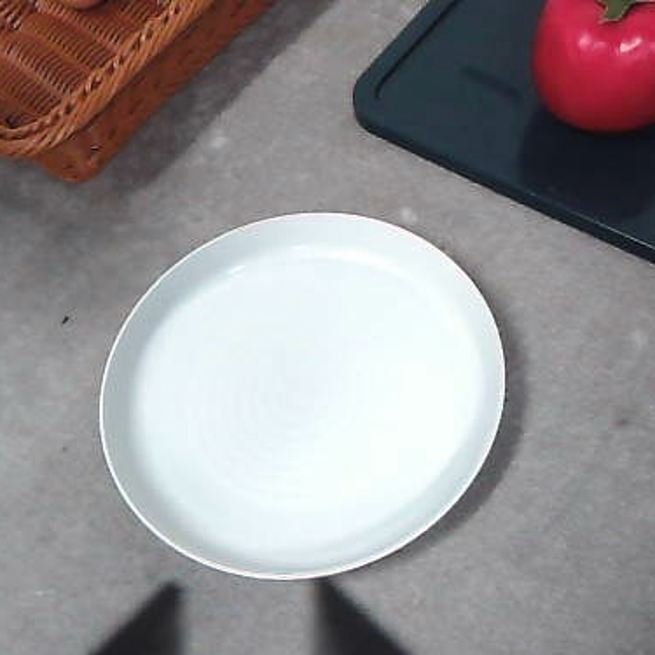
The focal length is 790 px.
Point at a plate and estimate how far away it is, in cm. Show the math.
Pixel: (306, 376)
Edge pixels: (102, 396), (502, 396)
Span in pixels = 502 - 102 = 400 px
Real span ≈ 18.3 cm
Distance = focal length × real span / span in pixels = 790 × 18.3 / 400 = 36.1 cm
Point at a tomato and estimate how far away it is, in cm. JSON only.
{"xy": [617, 62], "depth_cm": 34.1}
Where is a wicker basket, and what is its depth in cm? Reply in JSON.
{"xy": [49, 82], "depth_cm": 50.5}
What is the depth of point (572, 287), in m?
0.365
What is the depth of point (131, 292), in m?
0.426
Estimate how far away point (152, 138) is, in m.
0.470
